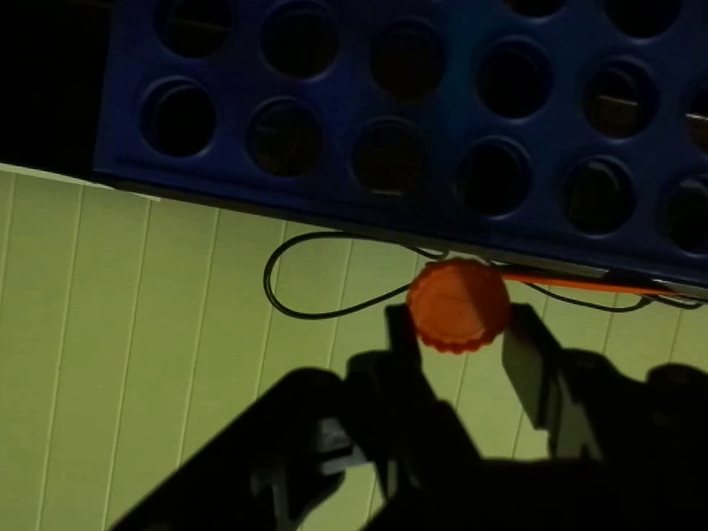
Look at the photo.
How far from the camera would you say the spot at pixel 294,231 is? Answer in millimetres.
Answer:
approximately 663 millimetres
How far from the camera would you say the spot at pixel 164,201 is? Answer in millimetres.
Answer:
approximately 668 millimetres
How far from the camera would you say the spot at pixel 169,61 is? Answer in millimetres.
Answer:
approximately 171 millimetres
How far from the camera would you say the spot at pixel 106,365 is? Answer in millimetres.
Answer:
approximately 697 millimetres
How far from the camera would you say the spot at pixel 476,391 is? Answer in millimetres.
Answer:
approximately 669 millimetres
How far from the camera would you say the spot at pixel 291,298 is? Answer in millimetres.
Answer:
approximately 671 millimetres
